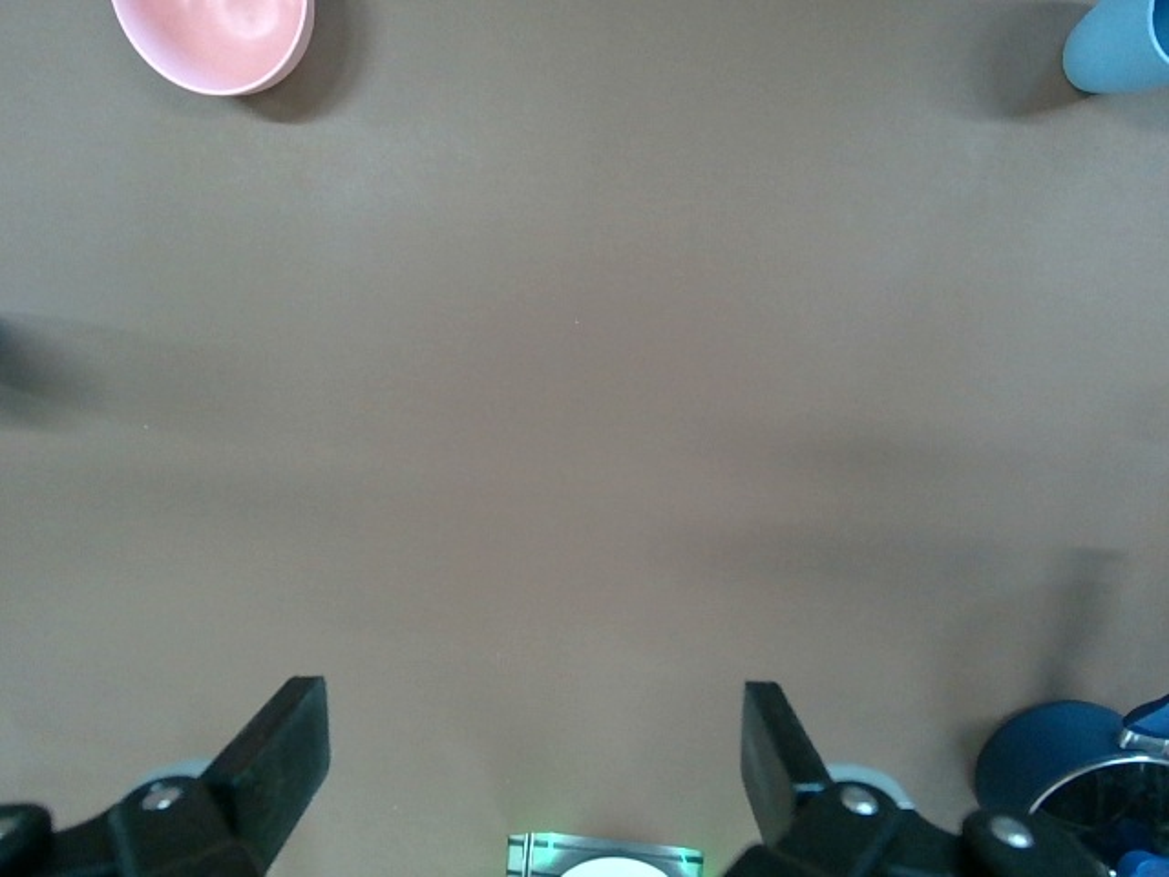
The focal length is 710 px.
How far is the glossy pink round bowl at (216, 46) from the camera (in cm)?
48.7
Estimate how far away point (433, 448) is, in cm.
60.4
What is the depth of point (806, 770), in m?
0.114
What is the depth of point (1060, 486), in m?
0.589
